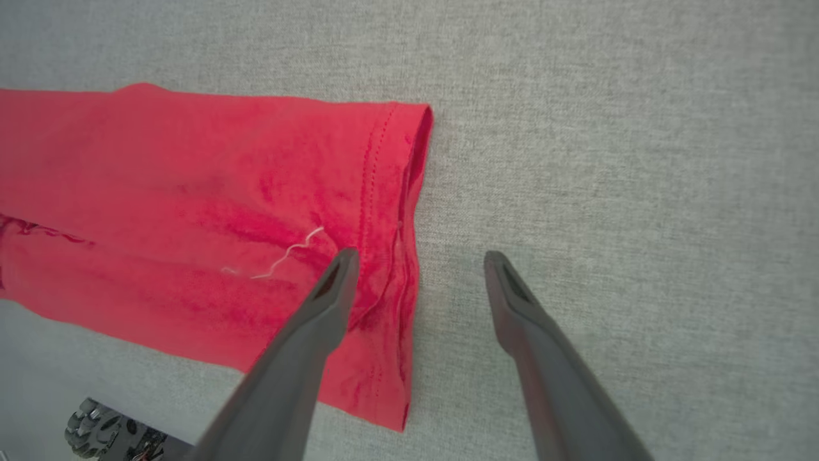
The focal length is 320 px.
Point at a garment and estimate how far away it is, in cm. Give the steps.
Location: (171, 187)
Opposite edges: (195, 359), (217, 95)
Size in the image = √((217 − 195)² + (359 − 95)²) = 265 px
Actual size ≈ 14.1 cm
Depth = focal length × actual size / size in the image = 320 × 14.1 / 265 = 17.0 cm
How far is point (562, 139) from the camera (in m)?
0.125
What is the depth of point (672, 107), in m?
0.116
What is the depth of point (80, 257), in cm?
18.2
